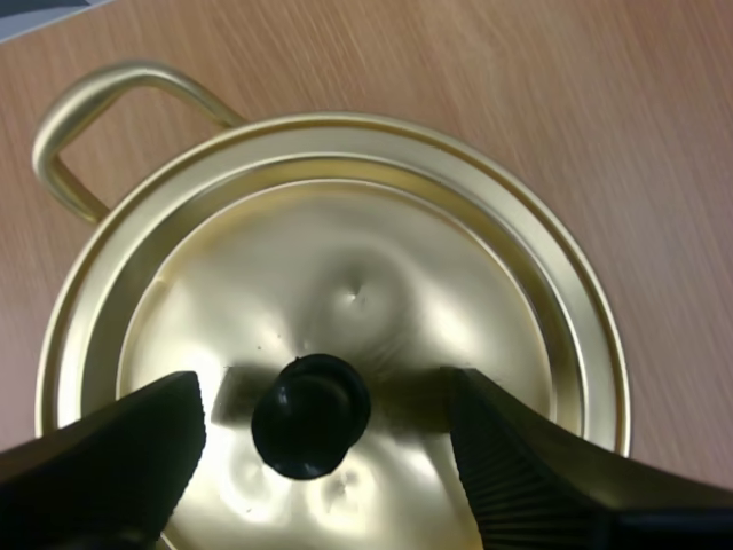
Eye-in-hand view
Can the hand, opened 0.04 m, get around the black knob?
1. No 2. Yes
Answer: 2. Yes
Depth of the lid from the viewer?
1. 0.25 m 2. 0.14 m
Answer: 2. 0.14 m
